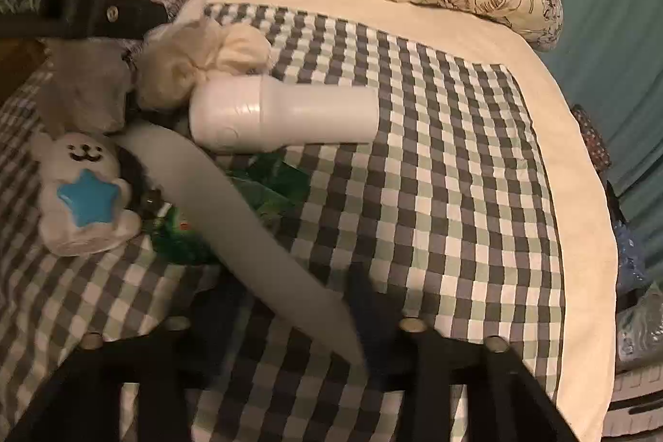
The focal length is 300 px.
To shift the view from the plush toy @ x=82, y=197 toward the white bottle @ x=251, y=112, should the camera pan right or left? Answer: right
Which way should a virtual pan shift the view, left or right, so that the plush toy drifts toward the edge? Answer: right
